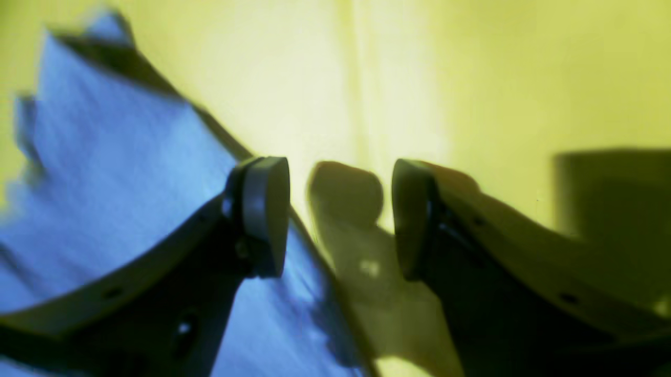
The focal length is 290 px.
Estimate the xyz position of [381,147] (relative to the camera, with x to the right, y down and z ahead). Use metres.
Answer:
(0.019, -0.018, 0.124)

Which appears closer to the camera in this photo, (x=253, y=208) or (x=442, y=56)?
(x=253, y=208)

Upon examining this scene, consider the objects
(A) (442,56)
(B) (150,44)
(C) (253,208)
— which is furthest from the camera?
(B) (150,44)

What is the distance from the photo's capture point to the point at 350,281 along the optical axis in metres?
0.130

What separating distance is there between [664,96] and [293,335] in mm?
165

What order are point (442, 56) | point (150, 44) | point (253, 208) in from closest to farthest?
1. point (253, 208)
2. point (442, 56)
3. point (150, 44)

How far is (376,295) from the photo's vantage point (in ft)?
0.411

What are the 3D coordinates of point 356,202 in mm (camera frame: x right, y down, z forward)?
(9, 6, 128)

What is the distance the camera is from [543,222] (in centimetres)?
9.9

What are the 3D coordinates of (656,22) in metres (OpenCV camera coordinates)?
(0.103, -0.054, 0.089)

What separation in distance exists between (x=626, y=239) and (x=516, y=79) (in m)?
0.064

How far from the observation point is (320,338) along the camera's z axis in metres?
0.131

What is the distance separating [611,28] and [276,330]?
0.586ft

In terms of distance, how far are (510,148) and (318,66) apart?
91 mm

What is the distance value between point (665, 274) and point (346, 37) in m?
0.144

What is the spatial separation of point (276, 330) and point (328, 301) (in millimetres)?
33

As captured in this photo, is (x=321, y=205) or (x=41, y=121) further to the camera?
(x=41, y=121)

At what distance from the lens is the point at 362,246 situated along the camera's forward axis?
0.419ft

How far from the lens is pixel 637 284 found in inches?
3.50

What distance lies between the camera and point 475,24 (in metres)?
0.111

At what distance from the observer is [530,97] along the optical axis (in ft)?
0.334

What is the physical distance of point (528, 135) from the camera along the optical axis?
101mm

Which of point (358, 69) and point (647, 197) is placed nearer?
point (647, 197)
